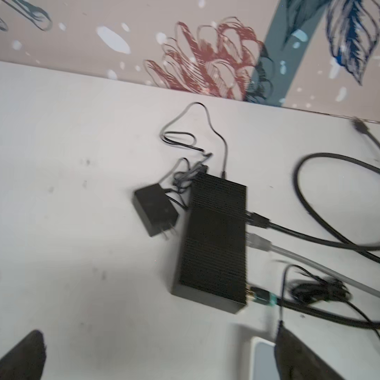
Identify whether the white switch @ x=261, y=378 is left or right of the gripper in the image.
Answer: Right
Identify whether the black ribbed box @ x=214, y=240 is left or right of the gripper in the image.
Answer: Right
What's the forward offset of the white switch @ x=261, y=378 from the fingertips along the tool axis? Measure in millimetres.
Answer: 57 millimetres
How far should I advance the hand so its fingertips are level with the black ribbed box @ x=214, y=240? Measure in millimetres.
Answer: 140 millimetres
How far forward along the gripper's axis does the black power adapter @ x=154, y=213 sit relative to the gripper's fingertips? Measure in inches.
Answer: 6.5 inches
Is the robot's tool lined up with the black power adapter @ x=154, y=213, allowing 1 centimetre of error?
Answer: Nope
